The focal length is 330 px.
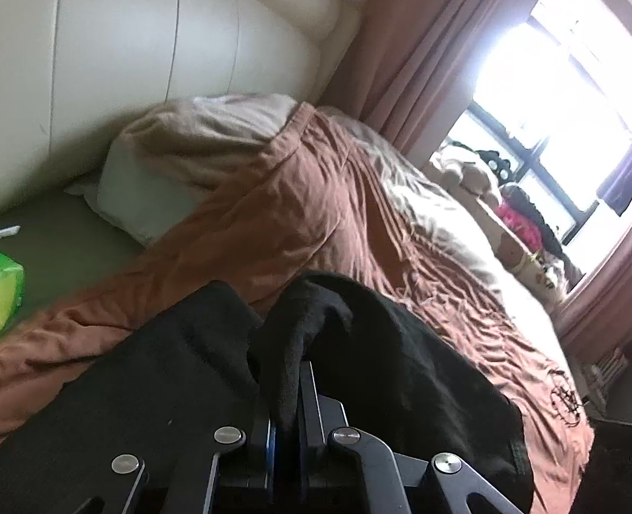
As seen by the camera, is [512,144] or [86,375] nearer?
[86,375]

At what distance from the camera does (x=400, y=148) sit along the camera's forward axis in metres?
1.411

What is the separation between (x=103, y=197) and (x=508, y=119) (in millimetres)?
2491

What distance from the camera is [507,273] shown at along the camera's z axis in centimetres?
143.5

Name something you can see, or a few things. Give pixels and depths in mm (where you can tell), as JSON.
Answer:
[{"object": "pale pillow", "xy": [141, 191], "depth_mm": 372}, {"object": "brown quilt", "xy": [318, 213], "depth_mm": 427}, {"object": "bright window", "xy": [575, 90]}, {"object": "cream padded headboard", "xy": [93, 47], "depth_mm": 261}, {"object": "black pants", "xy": [393, 341], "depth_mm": 147}]

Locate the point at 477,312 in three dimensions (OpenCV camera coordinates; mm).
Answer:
(465, 148, 858)

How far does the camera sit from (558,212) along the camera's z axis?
83.73 inches

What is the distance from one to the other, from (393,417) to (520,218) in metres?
1.921

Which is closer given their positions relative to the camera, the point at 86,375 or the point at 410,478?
the point at 410,478

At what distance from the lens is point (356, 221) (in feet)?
1.878

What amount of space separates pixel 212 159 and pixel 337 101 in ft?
3.849

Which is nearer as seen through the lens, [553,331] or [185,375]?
[185,375]

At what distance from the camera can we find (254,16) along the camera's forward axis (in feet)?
1.950

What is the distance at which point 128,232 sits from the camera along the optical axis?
1.291ft

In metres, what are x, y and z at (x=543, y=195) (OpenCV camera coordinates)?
(1.786, -0.514, 2.111)

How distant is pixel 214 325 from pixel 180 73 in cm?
43.5

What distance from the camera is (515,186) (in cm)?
166.0

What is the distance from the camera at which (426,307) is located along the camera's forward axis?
70.6cm
